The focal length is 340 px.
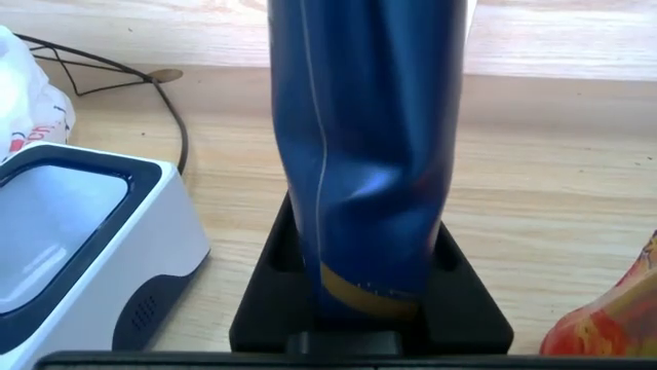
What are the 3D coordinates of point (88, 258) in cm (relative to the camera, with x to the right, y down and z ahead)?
(-9.2, 2.8, 12.9)

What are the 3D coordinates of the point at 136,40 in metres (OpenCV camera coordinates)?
(-0.250, -0.190, 0.437)

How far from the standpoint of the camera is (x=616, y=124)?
31.5cm

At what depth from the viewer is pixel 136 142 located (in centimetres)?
31.8

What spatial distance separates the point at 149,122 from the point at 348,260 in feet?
1.155

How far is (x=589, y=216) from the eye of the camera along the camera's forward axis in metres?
0.231

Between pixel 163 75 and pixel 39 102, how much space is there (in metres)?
0.181

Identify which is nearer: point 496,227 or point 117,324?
point 117,324

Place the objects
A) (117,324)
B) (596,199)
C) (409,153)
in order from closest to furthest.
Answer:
(409,153) → (117,324) → (596,199)

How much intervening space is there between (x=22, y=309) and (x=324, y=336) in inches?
4.66

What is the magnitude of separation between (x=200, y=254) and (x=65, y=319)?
0.267 ft

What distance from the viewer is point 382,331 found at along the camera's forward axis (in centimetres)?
6.4

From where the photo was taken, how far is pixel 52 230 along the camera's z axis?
141mm

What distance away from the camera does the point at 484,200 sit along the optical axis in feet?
0.805

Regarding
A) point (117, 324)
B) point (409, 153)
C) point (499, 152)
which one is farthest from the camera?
point (499, 152)

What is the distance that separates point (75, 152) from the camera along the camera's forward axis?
176mm

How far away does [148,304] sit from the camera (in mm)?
158

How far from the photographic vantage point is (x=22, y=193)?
0.158m

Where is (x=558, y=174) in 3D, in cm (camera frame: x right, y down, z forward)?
(18.4, -0.9, 26.5)

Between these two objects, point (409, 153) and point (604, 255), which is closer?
point (409, 153)

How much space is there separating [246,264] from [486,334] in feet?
0.532

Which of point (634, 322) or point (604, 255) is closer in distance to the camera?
point (634, 322)

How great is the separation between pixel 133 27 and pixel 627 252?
21.38 inches
